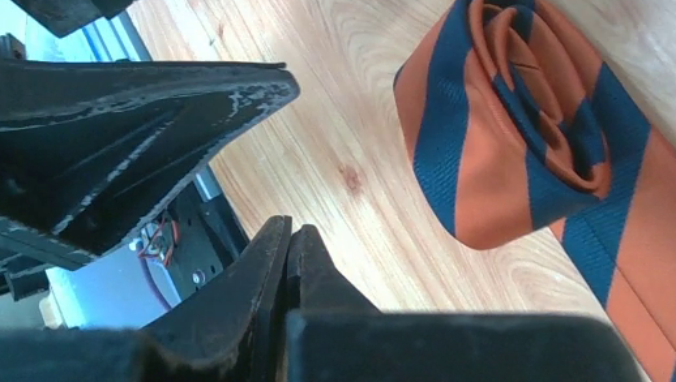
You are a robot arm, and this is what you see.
Along the viewing direction, how far away is pixel (223, 24)? Use centimetres. Tell me briefly.
Answer:
Roughly 33.1 cm.
depth of pixel (445, 112)
Use centimetres. Answer in a sentence.
Answer:
It's 17.4 cm away.
Tell me the distance from the viewpoint to pixel (522, 134). Use centimetres. Tell me briefly.
Answer:
Somewhere near 15.7 cm.
what depth is pixel (317, 81) at
Use centimetres. Tell me briefly.
Answer:
Approximately 28.2 cm.
Pixel (467, 288) farther than pixel (5, 80) by? Use centimetres. Tell me briefly.
Answer:
Roughly 12.7 cm farther from the camera.
Guess how far pixel (423, 140) is from the lens. Use centimetres. Answer in a sentence.
Answer:
It's about 18.2 cm away.
